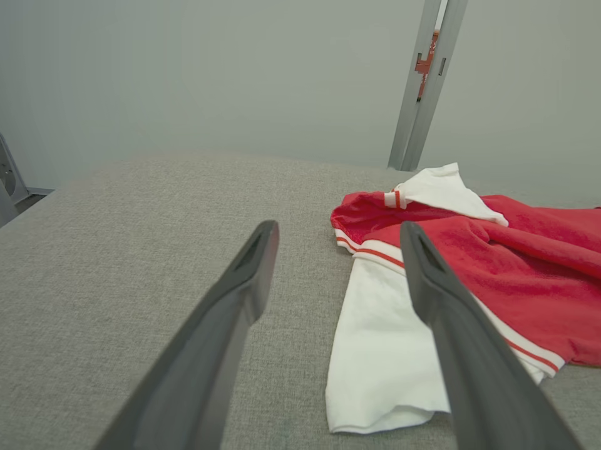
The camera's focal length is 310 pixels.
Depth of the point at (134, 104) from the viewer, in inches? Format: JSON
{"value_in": 27.8}

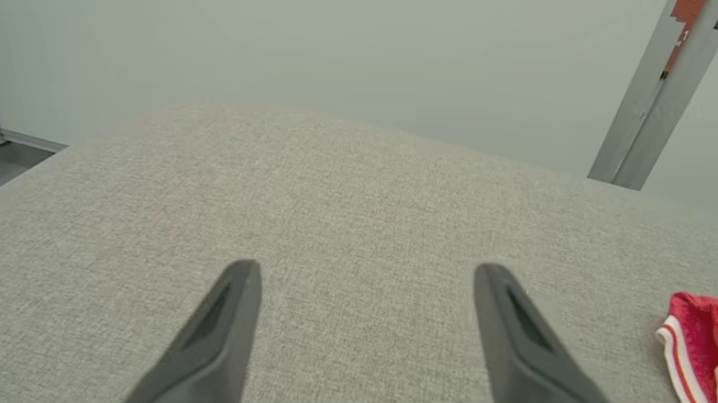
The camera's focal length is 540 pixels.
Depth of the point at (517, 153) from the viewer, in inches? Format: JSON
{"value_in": 30.0}

